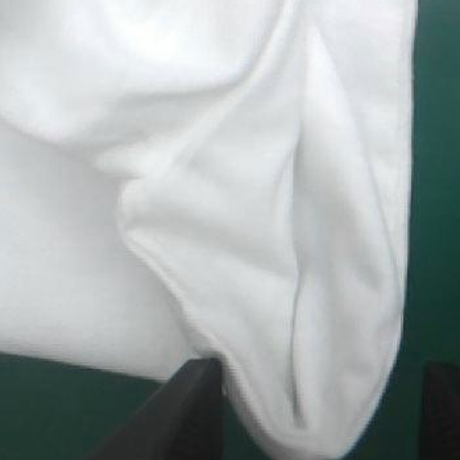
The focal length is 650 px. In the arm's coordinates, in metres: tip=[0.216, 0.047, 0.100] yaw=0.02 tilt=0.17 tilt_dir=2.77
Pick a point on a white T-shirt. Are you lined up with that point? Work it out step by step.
White T-shirt: at (223, 149)
Spot straight below the gripper: (323, 399)
Offset right in the image ~ -0.020 m
Offset up in the image ~ 0.046 m
Image right, in the arm's axes = (cos(yaw), sin(yaw)) = (cos(0.02), sin(0.02)) = (1.000, 0.020)
Image up, in the arm's axes = (-sin(yaw), cos(yaw)) = (-0.020, 1.000)
Move = offset right * image right + offset up * image up = -0.020 * (1.000, 0.020) + 0.046 * (-0.020, 1.000) = (-0.021, 0.046) m
New position = tip + move = (0.216, 0.047) + (-0.021, 0.046) = (0.195, 0.093) m
Distance to move = sqrt((-0.021)**2 + 0.046**2) = 0.051 m
Lined up (within 0.02 m)? 0.051 >= 0.02, so no
